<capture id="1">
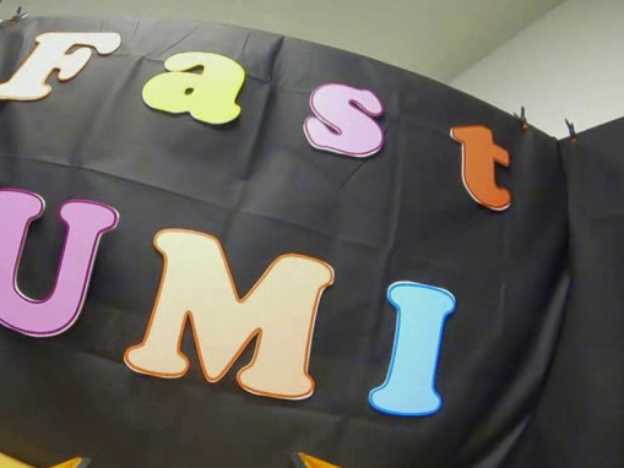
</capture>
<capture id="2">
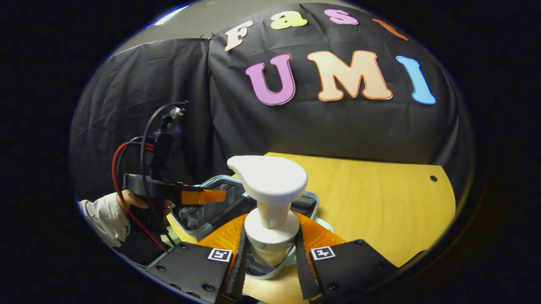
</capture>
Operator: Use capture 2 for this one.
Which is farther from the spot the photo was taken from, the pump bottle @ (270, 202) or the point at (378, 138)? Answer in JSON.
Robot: {"estimate": "point at (378, 138)"}
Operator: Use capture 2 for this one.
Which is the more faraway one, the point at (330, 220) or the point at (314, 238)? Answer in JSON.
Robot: {"estimate": "point at (330, 220)"}
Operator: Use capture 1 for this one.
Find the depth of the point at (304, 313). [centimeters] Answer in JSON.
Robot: {"estimate_cm": 74.0}
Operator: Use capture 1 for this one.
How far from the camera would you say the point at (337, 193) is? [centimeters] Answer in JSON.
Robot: {"estimate_cm": 86.2}
